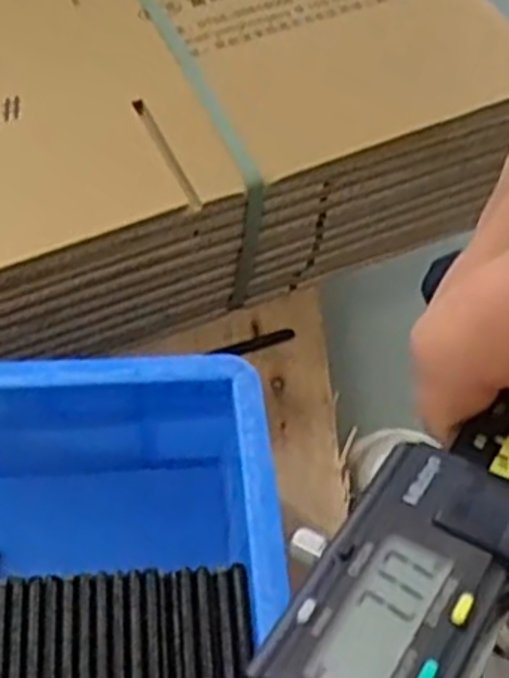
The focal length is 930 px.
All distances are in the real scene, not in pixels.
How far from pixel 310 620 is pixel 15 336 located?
1.441ft

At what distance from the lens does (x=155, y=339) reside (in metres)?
0.63

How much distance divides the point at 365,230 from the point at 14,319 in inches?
9.75

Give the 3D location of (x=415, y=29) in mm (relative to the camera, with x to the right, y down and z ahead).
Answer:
(110, -212, 656)

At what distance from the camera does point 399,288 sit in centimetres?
81.8

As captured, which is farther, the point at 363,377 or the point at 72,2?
the point at 363,377

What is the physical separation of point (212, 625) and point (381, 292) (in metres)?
0.44

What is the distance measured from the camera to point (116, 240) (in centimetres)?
52.6

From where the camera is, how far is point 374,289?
82.1cm

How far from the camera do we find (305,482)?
1.933 ft

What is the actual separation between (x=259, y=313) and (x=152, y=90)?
0.17 metres

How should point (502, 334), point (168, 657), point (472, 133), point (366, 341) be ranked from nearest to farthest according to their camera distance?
point (502, 334), point (168, 657), point (472, 133), point (366, 341)

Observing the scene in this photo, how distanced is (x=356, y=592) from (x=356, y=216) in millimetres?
489

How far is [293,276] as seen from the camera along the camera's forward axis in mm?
648

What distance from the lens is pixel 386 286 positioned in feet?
2.68

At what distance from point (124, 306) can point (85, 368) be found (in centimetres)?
10.0

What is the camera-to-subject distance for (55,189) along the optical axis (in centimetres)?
62.5

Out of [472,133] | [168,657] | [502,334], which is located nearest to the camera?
[502,334]

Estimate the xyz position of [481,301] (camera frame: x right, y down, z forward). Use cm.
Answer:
(4.2, -0.7, 17.5)

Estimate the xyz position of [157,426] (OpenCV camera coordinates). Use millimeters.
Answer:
(-56, 51, 532)

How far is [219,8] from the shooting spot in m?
0.63
